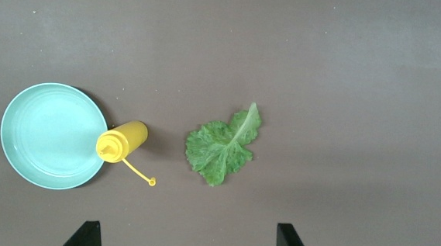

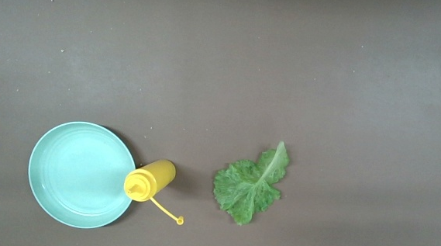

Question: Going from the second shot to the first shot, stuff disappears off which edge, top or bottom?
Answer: top

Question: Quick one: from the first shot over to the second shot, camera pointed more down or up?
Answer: up

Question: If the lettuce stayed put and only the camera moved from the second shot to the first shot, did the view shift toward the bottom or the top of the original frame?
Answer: the bottom

